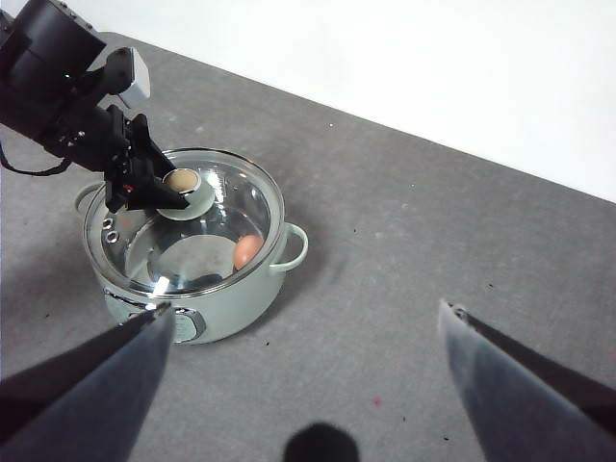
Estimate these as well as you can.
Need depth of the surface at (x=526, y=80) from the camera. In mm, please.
The surface at (x=526, y=80) sits about 705 millimetres away.
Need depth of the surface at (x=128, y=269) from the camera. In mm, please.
The surface at (x=128, y=269) sits about 554 millimetres away.
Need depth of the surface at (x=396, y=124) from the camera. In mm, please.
The surface at (x=396, y=124) sits about 878 millimetres away.
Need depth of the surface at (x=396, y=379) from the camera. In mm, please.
The surface at (x=396, y=379) sits about 558 millimetres away.
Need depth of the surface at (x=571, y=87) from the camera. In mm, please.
The surface at (x=571, y=87) sits about 680 millimetres away.
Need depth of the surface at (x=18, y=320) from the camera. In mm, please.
The surface at (x=18, y=320) sits about 577 millimetres away.
